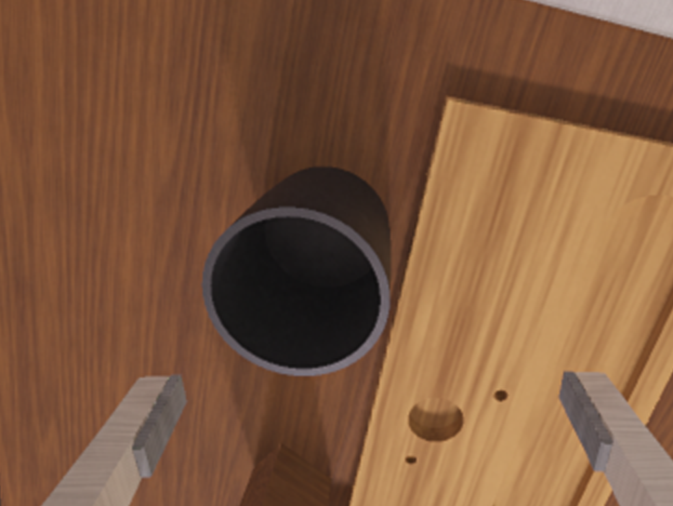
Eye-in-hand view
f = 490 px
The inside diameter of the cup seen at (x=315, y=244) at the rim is 5.0 centimetres.
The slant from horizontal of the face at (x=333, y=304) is 87 deg.
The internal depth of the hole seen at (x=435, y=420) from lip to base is 0.9 centimetres.
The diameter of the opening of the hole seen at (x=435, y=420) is 2.5 centimetres.
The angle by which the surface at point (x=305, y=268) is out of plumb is 90 deg.
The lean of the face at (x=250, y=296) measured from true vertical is 1 deg.
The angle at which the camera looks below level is 65 deg.
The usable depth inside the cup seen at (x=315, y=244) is 5.2 centimetres.
